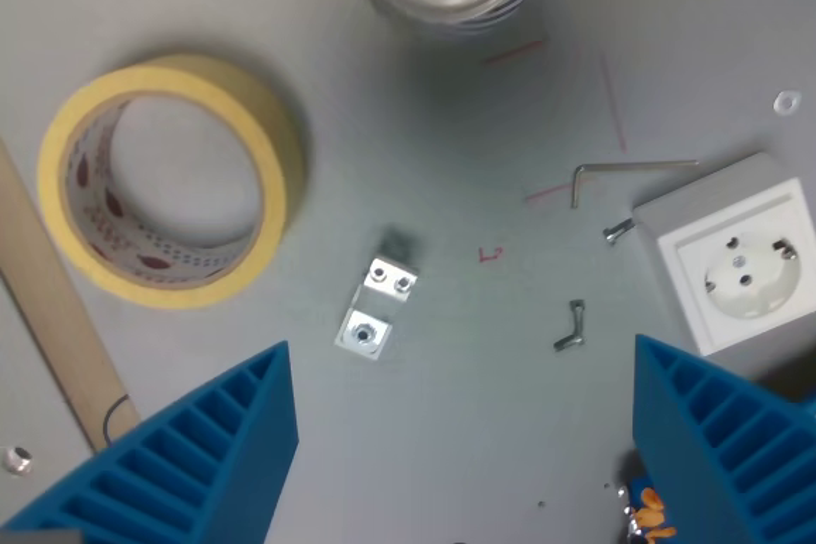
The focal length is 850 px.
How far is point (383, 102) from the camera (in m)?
0.39
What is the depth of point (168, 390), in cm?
44.1
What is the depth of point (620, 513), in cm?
47.3
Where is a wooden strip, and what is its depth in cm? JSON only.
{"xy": [36, 276], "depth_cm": 41.7}
